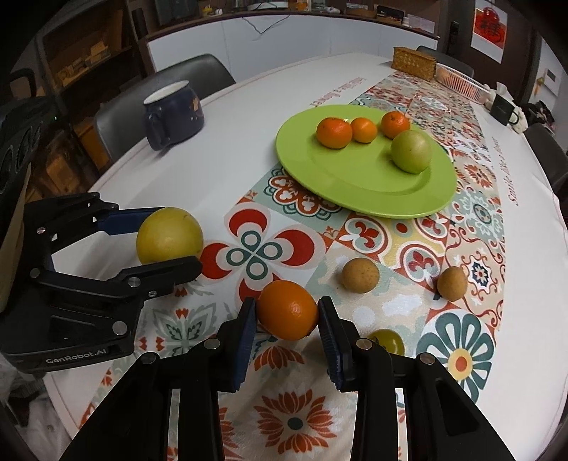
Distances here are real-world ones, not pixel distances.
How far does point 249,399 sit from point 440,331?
0.152 m

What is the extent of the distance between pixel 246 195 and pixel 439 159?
239mm

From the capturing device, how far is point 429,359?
60 millimetres

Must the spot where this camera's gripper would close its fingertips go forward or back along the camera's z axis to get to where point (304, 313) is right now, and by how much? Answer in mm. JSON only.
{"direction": "back", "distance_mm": 27}

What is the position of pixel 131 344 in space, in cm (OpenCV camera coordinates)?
(-6.7, 4.3, 6.9)

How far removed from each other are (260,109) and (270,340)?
352mm

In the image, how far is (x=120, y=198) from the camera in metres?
0.237

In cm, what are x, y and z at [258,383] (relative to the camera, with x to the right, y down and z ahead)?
(-2.0, 9.5, 12.7)

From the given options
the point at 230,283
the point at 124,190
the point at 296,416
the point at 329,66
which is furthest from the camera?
the point at 329,66

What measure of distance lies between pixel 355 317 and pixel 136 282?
14.1 centimetres

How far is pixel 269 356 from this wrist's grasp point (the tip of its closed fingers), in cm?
4.4

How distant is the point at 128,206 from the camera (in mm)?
226

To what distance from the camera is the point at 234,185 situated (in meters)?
0.223

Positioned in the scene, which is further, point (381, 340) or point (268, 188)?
point (268, 188)

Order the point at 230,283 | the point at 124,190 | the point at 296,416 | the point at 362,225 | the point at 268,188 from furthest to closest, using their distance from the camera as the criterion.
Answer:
the point at 124,190
the point at 268,188
the point at 362,225
the point at 230,283
the point at 296,416

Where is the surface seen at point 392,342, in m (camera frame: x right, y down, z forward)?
(0.064, 0.060, 0.113)

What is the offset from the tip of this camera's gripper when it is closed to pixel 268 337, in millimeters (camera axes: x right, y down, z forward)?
(-14, 29, 15)

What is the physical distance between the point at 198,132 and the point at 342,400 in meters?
0.386

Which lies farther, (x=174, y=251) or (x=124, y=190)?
(x=124, y=190)

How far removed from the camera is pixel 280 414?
0.375 ft

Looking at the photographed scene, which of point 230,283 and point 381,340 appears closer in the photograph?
point 381,340

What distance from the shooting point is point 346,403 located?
0.115 metres

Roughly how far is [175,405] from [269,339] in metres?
0.092

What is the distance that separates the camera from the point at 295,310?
0.101m

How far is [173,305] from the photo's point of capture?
0.158 meters

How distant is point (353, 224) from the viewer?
18.9 centimetres

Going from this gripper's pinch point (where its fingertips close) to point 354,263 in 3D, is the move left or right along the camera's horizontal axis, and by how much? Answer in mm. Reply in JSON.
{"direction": "right", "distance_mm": 45}
